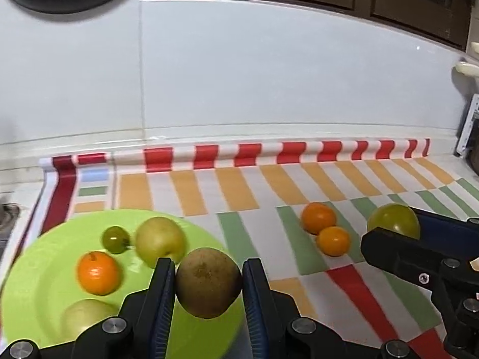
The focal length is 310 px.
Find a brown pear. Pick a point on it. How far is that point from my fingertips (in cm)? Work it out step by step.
Where the fingertips would meet: at (208, 269), depth: about 13.1 cm
Brown pear: at (209, 282), depth: about 10.9 cm
Ahead = object depth - fingertip depth = 10.9 - 13.1 = -2.2 cm
Right of the fingertips: about 0.0 cm
Down from the fingertips: about -0.1 cm
Distance = sqrt(ahead^2 + right^2 + down^2) = sqrt((-2.2)^2 + 0.0^2 + (-0.1)^2) = 2.2 cm
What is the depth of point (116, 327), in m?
0.077
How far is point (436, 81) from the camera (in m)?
0.497
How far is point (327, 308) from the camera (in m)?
0.264
